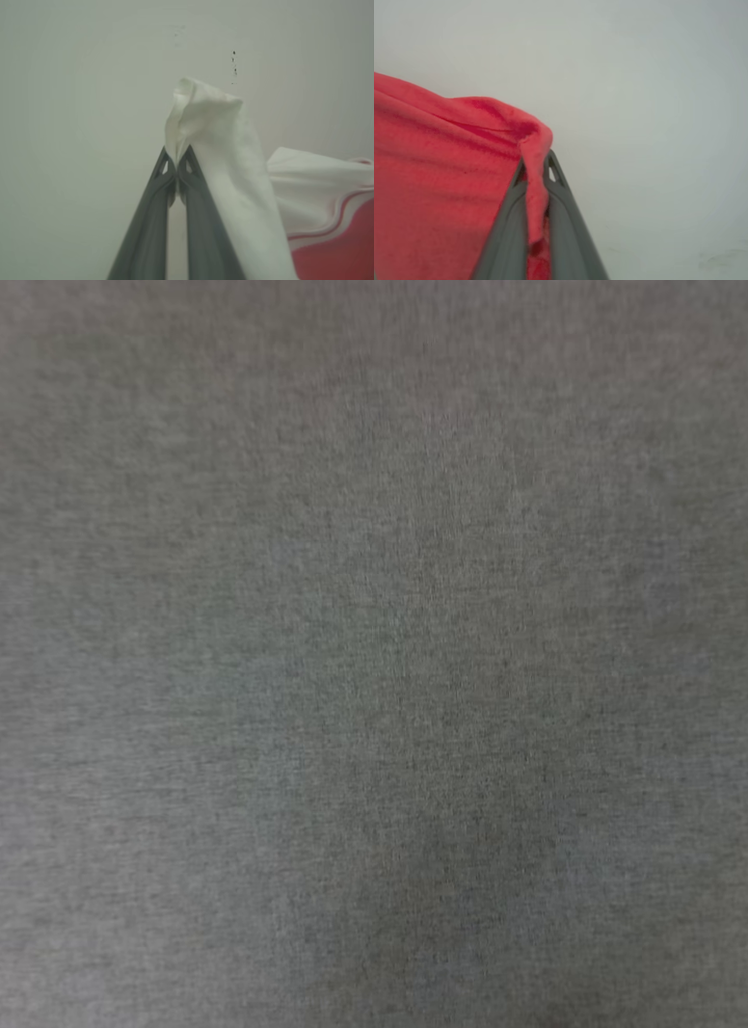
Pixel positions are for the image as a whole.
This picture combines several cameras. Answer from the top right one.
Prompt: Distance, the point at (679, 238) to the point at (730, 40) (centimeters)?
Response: Close to 30.6 cm.

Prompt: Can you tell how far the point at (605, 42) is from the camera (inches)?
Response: I'd say 10.8 in.

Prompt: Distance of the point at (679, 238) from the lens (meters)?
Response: About 0.374 m from the camera.

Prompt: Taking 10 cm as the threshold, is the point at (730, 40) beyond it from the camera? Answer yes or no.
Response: yes

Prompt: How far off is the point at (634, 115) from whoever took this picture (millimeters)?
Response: 302 mm from the camera.

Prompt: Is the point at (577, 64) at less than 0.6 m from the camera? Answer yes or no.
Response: yes

